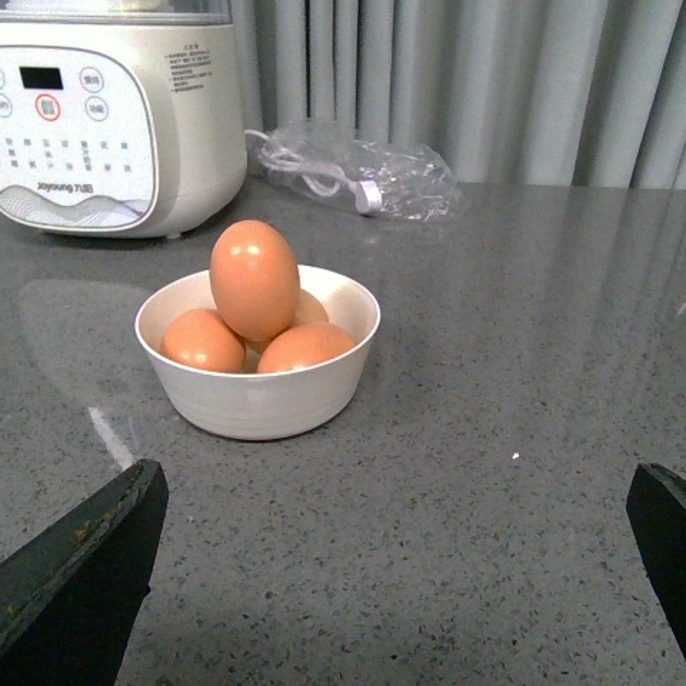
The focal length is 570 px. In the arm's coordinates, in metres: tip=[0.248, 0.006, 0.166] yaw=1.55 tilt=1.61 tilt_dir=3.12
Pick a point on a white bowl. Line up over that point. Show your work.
White bowl: at (256, 400)
Going straight down, the gripper lands: below the image
Gap right in the image ~ -0.046 m
Gap up in the image ~ 0.126 m
Image right, in the arm's axes = (cos(yaw), sin(yaw)) = (cos(1.55), sin(1.55)) = (0.021, 1.000)
Image up, in the arm's axes = (-sin(yaw), cos(yaw)) = (-1.000, 0.021)
Move = gap right * image right + gap up * image up = -0.046 * (0.021, 1.000) + 0.126 * (-1.000, 0.021) = (-0.127, -0.043) m
New position = tip + move = (0.248, 0.006) + (-0.127, -0.043) = (0.121, -0.037) m
Distance to move = sqrt((-0.127)**2 + (-0.043)**2) = 0.134 m
Lined up already (within 0.02 m)? 0.134 >= 0.02, so no
